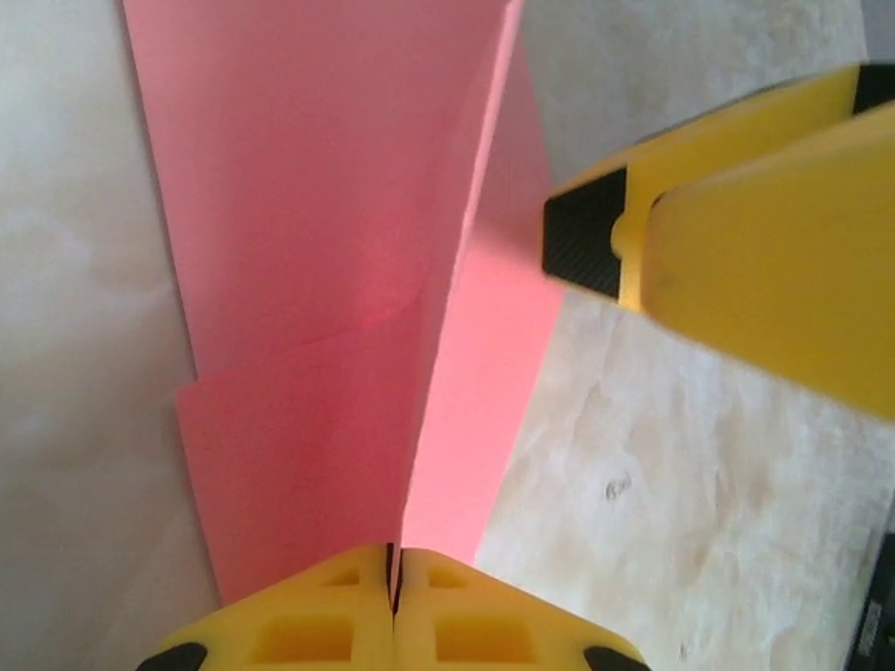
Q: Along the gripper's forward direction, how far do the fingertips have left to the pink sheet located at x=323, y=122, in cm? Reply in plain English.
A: Only counting the approach direction, the pink sheet located at x=323, y=122 is forward of the fingertip plane by 4.5 centimetres.
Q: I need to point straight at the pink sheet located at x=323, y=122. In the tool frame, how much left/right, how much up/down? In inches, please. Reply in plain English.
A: In the tool frame, pointing the fingers straight at the pink sheet located at x=323, y=122 calls for a shift of 0.5 inches left and 2.5 inches up.
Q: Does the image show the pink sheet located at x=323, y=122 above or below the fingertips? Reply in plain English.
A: The pink sheet located at x=323, y=122 appears above the fingertips in the image.
